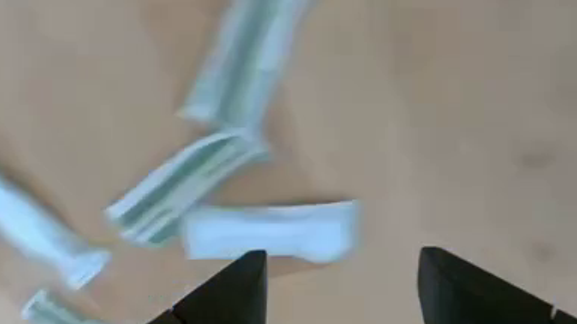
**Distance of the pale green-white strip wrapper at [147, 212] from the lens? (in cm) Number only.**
24.2

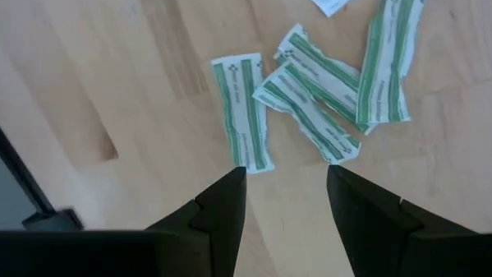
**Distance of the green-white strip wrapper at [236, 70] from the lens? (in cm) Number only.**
18.6

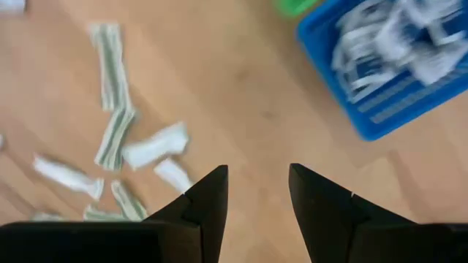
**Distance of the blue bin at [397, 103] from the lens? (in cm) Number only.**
20.1

